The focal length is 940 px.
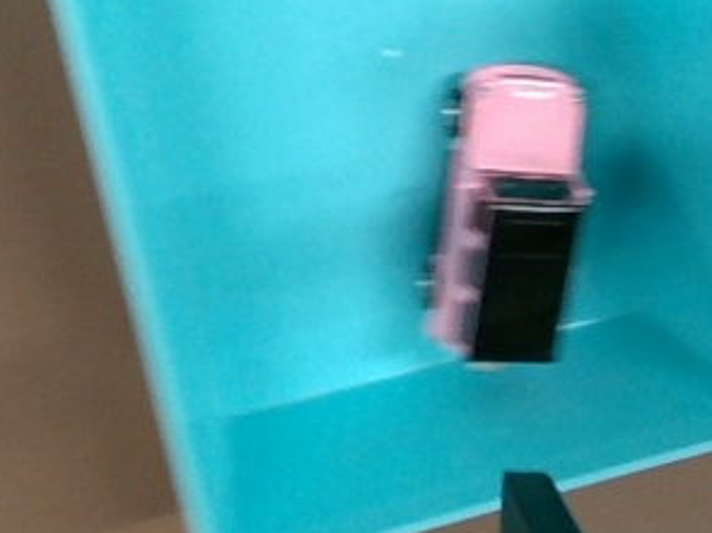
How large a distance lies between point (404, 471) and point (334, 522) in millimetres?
38

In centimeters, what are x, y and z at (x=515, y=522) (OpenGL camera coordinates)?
(2.3, -3.7, -14.5)

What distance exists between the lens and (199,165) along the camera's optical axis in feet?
1.286

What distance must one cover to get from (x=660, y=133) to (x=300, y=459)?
0.680ft

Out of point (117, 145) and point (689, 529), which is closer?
point (117, 145)

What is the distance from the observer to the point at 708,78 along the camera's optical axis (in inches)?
14.38

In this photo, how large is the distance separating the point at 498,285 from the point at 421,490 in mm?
87

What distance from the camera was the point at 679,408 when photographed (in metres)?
0.395

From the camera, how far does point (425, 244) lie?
0.427m

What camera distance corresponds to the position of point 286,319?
1.401 ft

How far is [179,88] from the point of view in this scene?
37.8 centimetres

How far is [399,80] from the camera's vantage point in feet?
1.304

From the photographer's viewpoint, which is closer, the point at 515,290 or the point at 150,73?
the point at 150,73

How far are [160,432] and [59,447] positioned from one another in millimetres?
46

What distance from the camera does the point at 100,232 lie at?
39.7 centimetres

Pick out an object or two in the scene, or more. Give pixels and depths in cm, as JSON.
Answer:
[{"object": "pink jeep toy", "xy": [510, 206], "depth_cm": 38.1}]

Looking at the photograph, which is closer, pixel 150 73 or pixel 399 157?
pixel 150 73

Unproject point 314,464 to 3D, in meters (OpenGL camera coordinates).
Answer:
(-0.018, -0.082, -0.402)
